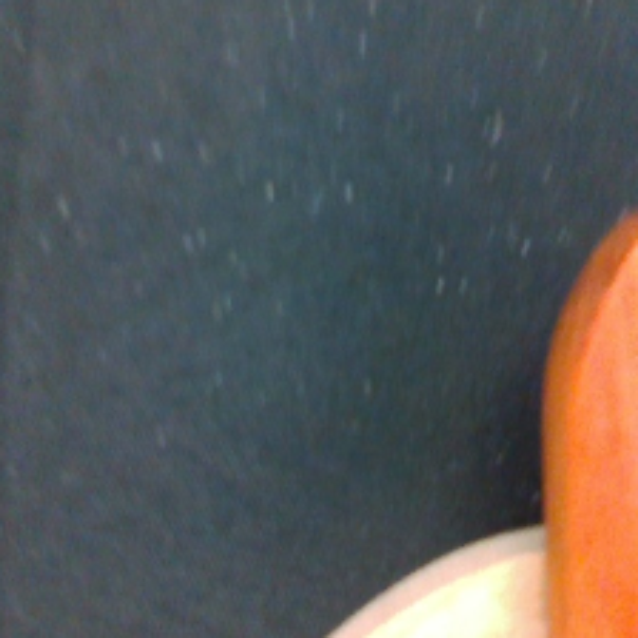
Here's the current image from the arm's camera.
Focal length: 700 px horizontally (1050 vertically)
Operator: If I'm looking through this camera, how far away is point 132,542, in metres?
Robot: 0.09 metres from the camera.
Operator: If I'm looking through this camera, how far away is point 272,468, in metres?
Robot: 0.09 metres from the camera.
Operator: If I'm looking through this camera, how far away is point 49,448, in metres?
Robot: 0.09 metres from the camera.
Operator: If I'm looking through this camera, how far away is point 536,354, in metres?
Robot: 0.09 metres from the camera.
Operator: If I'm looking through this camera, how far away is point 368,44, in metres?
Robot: 0.09 metres from the camera.
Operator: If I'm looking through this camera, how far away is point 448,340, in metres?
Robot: 0.09 metres from the camera.
